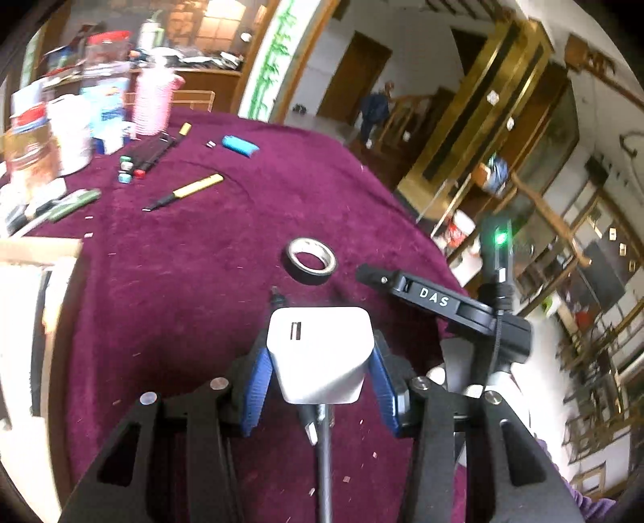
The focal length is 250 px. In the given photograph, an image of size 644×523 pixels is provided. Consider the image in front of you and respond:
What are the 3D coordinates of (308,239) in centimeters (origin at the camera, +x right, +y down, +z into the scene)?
(-1.3, -3.6, 28.8)

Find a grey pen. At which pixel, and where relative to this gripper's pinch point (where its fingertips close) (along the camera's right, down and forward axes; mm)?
(324, 463), offset (3, 105, 8)

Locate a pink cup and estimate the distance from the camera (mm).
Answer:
(153,103), 305 mm

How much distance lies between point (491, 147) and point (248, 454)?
2.471 m

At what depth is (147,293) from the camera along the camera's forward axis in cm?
18.0

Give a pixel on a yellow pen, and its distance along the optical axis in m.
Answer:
(189, 191), 0.286 m

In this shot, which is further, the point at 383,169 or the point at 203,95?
the point at 383,169

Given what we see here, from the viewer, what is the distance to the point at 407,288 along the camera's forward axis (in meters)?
0.181

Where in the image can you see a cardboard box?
[40, 250]

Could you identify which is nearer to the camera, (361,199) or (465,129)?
(361,199)

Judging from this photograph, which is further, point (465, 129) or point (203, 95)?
point (465, 129)

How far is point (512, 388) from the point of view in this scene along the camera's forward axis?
0.124 metres

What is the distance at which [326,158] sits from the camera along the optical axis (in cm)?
55.2

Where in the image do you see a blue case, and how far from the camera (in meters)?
[240,145], 0.412 meters

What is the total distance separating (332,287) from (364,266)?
0.184 feet

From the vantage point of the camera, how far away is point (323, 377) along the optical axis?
0.105 metres

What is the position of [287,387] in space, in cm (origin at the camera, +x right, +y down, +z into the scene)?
(-1.6, 5.7, 11.1)

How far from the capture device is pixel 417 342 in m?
0.264

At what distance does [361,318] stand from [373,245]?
0.271 metres

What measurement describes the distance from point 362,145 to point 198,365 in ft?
11.459

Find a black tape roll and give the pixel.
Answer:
(311, 261)

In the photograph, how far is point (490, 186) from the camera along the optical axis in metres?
1.905

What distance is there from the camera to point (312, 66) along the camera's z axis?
130.32 inches
